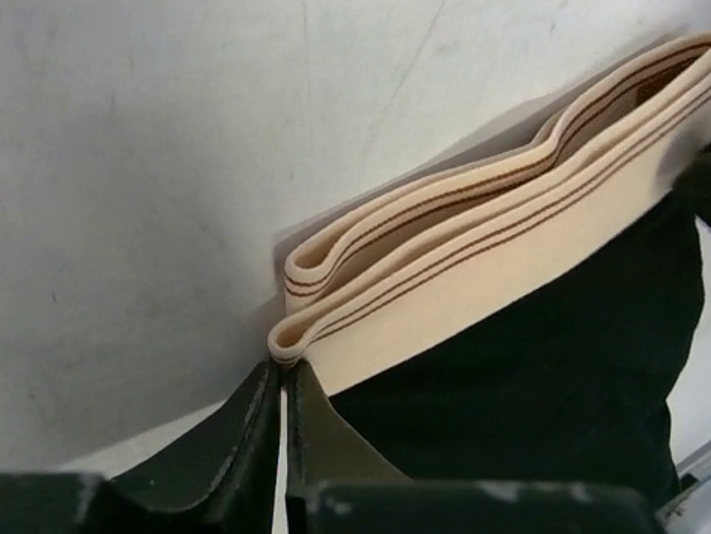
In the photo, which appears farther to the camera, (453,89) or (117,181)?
(453,89)

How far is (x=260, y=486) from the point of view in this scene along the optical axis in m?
0.07

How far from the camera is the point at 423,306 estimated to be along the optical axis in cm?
15.6

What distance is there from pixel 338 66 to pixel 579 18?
0.228 ft

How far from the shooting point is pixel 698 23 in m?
0.18

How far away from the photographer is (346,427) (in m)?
0.10

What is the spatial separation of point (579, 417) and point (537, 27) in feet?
0.56

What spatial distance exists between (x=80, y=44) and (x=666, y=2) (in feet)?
0.50

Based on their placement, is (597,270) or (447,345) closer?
(447,345)

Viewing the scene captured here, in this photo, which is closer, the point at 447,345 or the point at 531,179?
the point at 531,179

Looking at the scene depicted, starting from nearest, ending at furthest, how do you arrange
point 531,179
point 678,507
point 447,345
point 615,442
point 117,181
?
point 117,181, point 531,179, point 447,345, point 615,442, point 678,507

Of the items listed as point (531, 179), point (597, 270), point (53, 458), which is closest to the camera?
point (53, 458)

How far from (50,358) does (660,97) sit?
0.16 m

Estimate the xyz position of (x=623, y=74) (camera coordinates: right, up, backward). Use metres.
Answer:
(0.070, 0.051, -0.164)

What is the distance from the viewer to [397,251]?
0.14m

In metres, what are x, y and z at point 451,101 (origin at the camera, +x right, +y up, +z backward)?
(0.022, 0.037, -0.139)

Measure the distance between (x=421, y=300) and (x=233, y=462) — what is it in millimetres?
83

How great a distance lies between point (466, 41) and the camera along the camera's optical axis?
133 millimetres

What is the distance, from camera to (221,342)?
0.13m

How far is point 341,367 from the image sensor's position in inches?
6.03

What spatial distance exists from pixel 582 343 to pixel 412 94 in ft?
0.45

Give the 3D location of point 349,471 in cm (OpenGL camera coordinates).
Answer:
(-0.1, -2.7, -7.7)

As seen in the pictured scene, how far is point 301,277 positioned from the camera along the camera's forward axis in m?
0.13
